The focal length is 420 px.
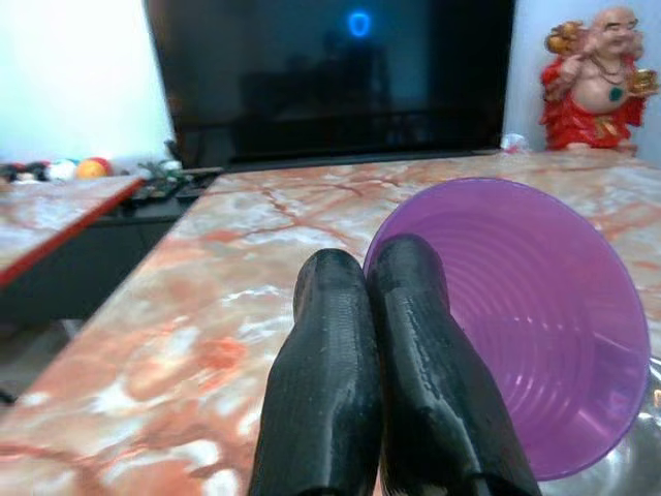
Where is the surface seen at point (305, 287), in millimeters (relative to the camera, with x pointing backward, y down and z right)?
(-94, 9, -6)

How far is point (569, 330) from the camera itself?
12.9cm

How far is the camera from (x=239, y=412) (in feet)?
0.99

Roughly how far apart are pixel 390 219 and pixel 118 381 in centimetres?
31.6

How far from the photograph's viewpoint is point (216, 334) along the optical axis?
38.7 centimetres

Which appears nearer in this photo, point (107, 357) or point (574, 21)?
point (107, 357)

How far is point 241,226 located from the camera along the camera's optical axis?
24.66 inches

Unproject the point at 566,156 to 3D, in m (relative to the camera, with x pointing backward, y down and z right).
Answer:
(-0.861, -0.193, 0.487)

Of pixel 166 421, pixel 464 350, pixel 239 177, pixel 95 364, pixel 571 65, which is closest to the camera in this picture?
pixel 464 350

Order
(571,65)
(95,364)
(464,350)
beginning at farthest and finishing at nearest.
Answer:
(571,65) → (95,364) → (464,350)

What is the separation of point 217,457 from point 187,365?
10.2 centimetres

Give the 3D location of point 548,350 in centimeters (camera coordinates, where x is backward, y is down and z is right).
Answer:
(-13.3, 3.3, 6.9)

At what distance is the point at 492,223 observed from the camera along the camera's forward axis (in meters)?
0.13

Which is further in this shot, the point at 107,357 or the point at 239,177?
the point at 239,177

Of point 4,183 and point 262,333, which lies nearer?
point 262,333

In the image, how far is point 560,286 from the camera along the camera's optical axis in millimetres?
132

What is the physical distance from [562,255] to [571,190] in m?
0.63

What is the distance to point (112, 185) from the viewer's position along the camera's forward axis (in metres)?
0.89

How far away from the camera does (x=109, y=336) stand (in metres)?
0.40

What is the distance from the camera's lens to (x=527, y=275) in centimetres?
13.8

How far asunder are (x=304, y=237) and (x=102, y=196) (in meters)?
0.50

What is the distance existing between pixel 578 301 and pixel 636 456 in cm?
18.5

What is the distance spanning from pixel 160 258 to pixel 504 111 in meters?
1.04
